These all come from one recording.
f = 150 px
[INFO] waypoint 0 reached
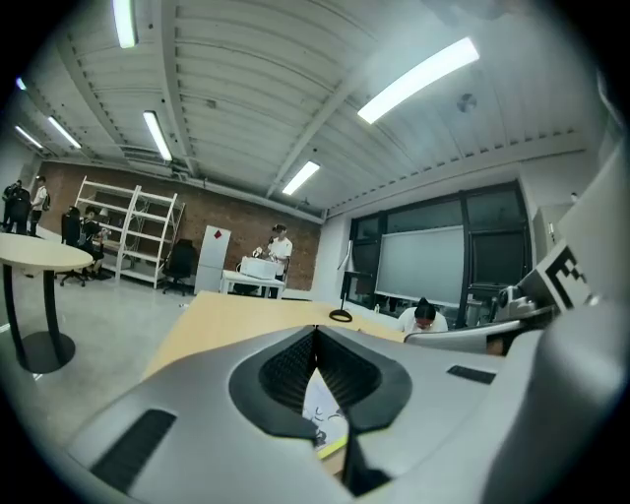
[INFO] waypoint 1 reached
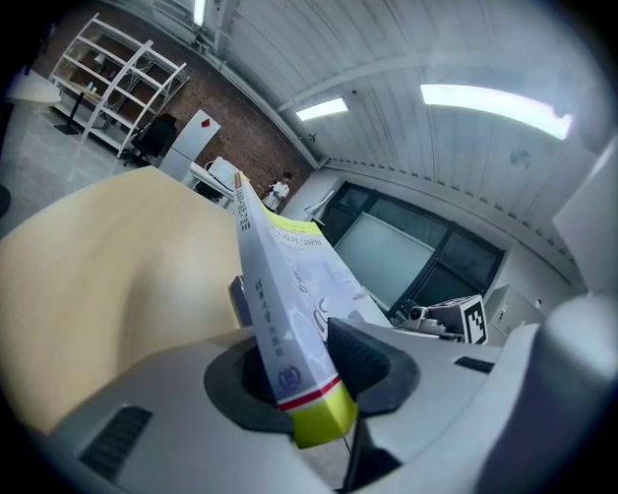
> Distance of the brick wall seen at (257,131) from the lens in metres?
2.80
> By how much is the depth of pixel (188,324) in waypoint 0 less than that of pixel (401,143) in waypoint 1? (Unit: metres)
1.31
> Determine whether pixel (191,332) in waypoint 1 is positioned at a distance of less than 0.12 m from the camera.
no
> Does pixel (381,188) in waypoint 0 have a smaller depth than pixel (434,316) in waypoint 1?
no
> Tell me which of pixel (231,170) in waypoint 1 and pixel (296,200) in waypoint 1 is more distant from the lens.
pixel (296,200) in waypoint 1
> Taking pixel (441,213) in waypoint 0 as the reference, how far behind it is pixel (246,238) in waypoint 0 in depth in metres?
1.53
